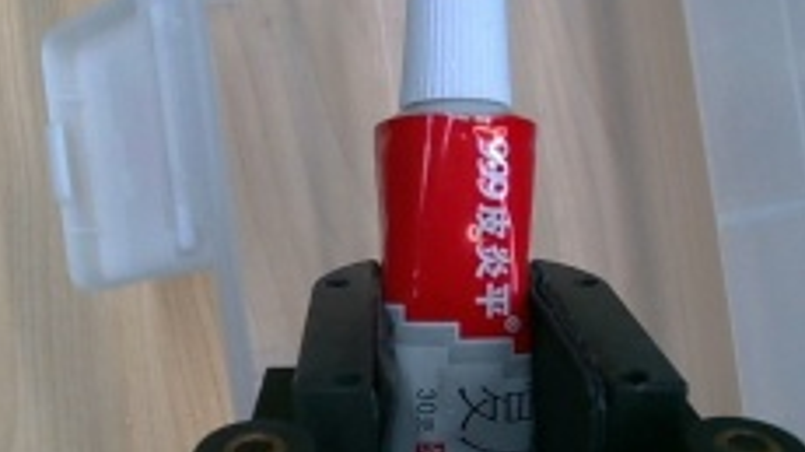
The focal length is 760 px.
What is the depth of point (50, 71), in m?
0.198
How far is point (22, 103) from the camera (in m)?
0.244
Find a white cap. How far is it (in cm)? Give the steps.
Location: (456, 50)
Opposite edges: (407, 43), (505, 43)
Apparent size = 505 − 407 = 98 px
Actual size ≈ 1.2 cm
Distance from the camera = focal length × actual size / apparent size = 760 × 1.2 / 98 = 9.3 cm
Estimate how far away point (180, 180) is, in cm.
15.9
